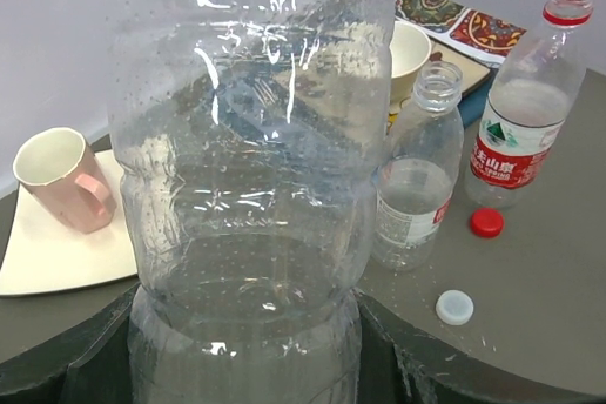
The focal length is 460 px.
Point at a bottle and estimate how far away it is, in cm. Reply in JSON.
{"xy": [540, 75], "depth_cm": 36.5}
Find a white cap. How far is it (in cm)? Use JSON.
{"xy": [455, 308], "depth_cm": 43.6}
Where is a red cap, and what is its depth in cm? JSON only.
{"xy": [486, 222], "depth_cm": 47.7}
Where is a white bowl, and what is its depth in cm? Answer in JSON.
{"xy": [410, 46], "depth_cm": 57.7}
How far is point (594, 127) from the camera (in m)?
0.537
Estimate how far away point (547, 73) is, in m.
0.362
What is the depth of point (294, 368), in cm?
10.3
